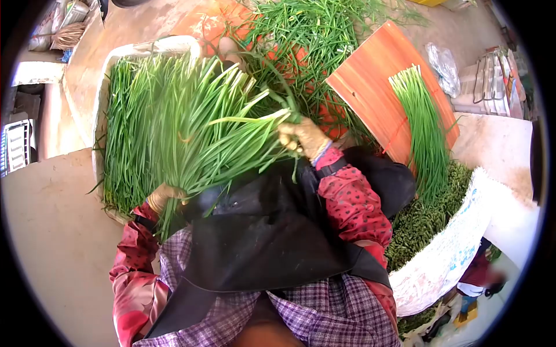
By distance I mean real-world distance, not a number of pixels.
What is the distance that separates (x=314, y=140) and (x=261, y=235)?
0.211 meters

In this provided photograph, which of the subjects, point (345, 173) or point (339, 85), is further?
point (339, 85)

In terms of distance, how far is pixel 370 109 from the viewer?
1.447 ft

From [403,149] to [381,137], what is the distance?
0.336 feet

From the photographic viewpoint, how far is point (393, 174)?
14.52 inches

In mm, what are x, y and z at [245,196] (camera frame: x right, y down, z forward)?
(-63, 74, 394)

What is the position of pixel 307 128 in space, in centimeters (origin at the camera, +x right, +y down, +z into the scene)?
(6.9, -7.1, 35.0)

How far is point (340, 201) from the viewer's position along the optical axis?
0.328m

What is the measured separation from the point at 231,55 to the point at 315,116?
430 mm

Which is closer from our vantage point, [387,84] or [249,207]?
[249,207]

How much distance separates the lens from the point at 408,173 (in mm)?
342

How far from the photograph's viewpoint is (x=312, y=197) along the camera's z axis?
1.503 ft

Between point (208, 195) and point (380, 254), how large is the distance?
1.310 ft

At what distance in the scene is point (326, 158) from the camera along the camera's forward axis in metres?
0.353

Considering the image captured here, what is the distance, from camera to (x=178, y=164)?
14.14 inches

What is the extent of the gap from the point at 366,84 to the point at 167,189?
59.1 centimetres

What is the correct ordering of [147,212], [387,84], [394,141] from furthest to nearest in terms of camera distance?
[394,141], [387,84], [147,212]

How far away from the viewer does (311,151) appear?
14.45 inches

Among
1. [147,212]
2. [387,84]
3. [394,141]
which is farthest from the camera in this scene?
[394,141]

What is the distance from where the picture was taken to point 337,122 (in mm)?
723

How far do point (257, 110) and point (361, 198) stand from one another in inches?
21.15

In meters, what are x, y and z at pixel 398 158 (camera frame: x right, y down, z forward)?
(0.405, -0.016, 0.474)
